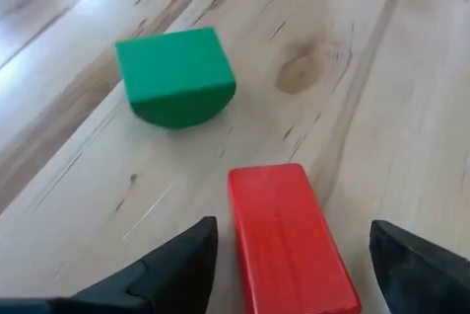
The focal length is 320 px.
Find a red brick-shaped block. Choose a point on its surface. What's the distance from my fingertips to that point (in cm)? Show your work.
Where the fingertips would meet: pixel (297, 236), depth ≈ 11.0 cm
Red brick-shaped block: pixel (290, 251), depth ≈ 8.7 cm
Ahead = object depth − fingertip depth = 8.7 − 11.0 = -2.3 cm
Right of the fingertips ≈ -0.4 cm
Down from the fingertips ≈ 0.0 cm
Straight-line distance = √(ahead² + right² + down²) = √((-2.3)² + (-0.4)² + 0.0²) = 2.3 cm
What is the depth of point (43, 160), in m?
0.106
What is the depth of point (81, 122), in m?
0.113
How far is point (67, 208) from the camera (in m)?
0.101
